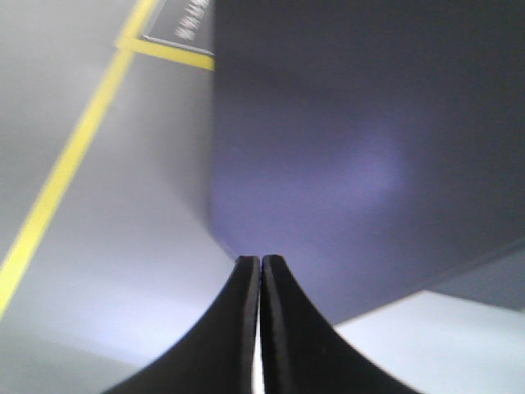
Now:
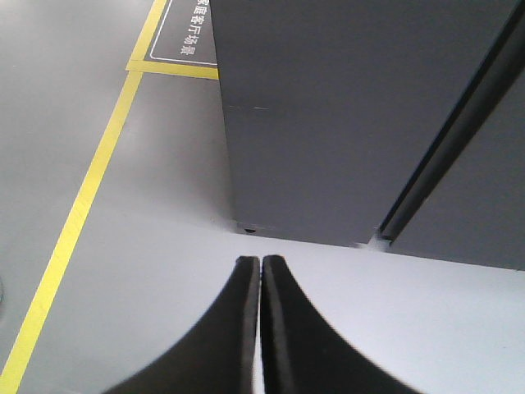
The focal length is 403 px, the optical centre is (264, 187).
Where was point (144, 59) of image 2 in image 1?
[136, 37]
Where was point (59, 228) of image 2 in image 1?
[24, 217]
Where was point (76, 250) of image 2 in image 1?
[41, 244]
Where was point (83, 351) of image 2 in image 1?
[39, 355]
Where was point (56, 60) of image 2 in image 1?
[38, 24]
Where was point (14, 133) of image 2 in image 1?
out of view
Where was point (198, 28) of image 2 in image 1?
[201, 12]
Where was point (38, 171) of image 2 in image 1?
[6, 150]
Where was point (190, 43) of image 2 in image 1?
[189, 26]
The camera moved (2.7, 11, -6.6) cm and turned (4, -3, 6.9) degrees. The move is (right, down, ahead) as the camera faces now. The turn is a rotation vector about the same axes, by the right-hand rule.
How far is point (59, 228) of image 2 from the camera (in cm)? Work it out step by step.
Same point in image 1: (24, 217)
Lens distortion: small
Without the rotation = (24, 217) rotated by (-4, 3, -6.9) degrees = (56, 271)
Disparity in y = 271 − 228 = 43 px
Pixels from centre = 271 − 187 = 84 px
Depth = (focal length × move down − pixels from centre × move ahead) / disparity = (403 × 11 − 84 × (-6.6)) / 43 = (4433 − (-554.4)) / 43 = 4987.4 / 43 = 116.0 cm
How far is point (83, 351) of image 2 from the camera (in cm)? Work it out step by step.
Same point in image 1: (39, 355)
Lens distortion: small
Without the rotation = (39, 355) rotated by (-4, 3, -6.9) degrees = (82, 409)
Disparity in y = 409 − 351 = 58 px
Pixels from centre = 409 − 187 = 222 px
Depth = (focal length × move down − pixels from centre × move ahead) / disparity = (403 × 11 − 222 × (-6.6)) / 58 = (4433 − (-1465.2)) / 58 = 5898.2 / 58 = 101.7 cm
